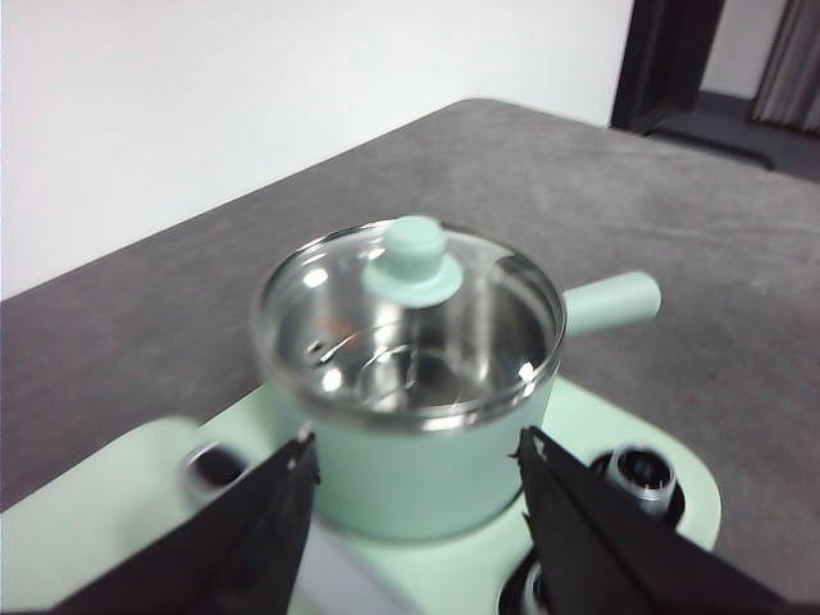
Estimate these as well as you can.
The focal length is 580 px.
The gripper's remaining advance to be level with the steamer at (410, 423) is 102 millimeters.
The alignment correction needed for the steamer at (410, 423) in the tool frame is 5 millimeters to the left and 57 millimeters down.
